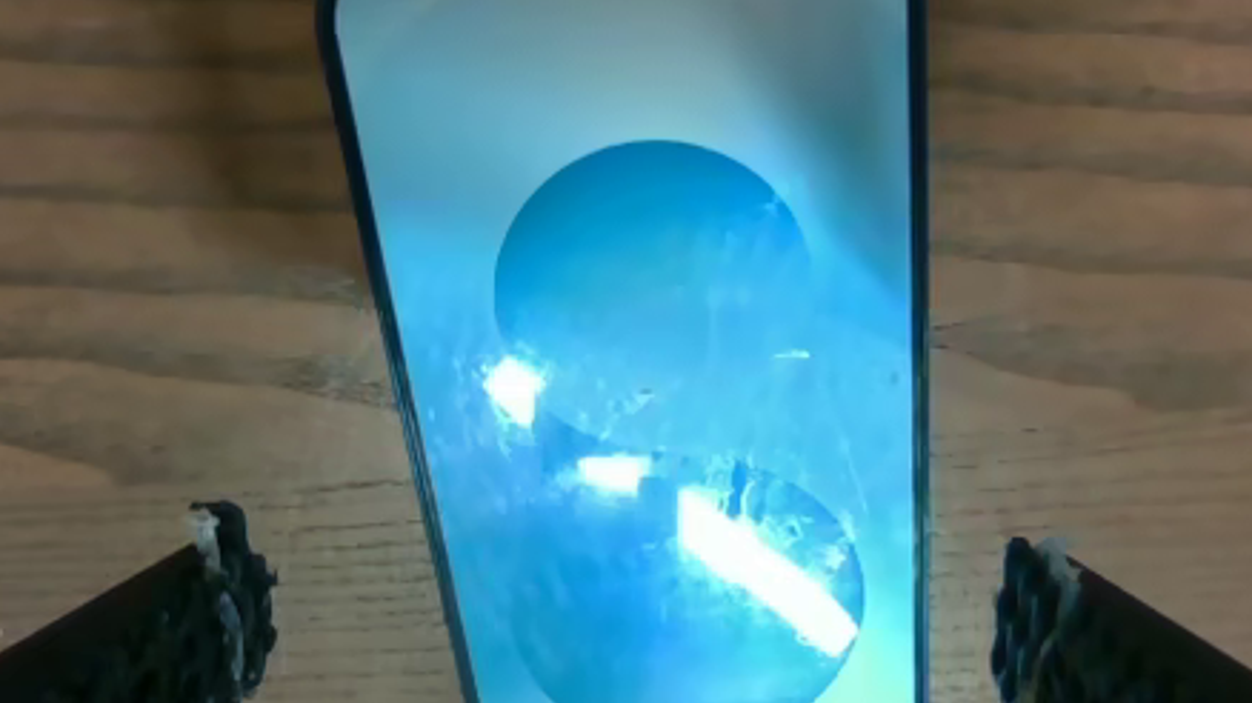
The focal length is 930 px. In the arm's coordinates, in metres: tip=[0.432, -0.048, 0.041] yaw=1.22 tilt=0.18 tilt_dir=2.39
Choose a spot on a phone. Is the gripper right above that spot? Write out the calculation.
Phone: pixel (627, 304)
Going straight down, the gripper lands at: (612, 432)
Error right in the image: about 0.003 m
Error up in the image: about 0.019 m
Image right, in the arm's axes = (cos(yaw), sin(yaw)) = (cos(1.22), sin(1.22)) = (0.344, 0.939)
Image up, in the arm's axes = (-sin(yaw), cos(yaw)) = (-0.939, 0.344)
Move = error right * image right + error up * image up = 0.003 * (0.344, 0.939) + 0.019 * (-0.939, 0.344) = (-0.017, 0.009) m
New position = tip + move = (0.432, -0.048) + (-0.017, 0.009) = (0.415, -0.039) m
Length of the move = sqrt((-0.017)^2 + 0.009^2) = 0.019 m
Lined up (within 0.02 m)? 0.019 < 0.02, so yes
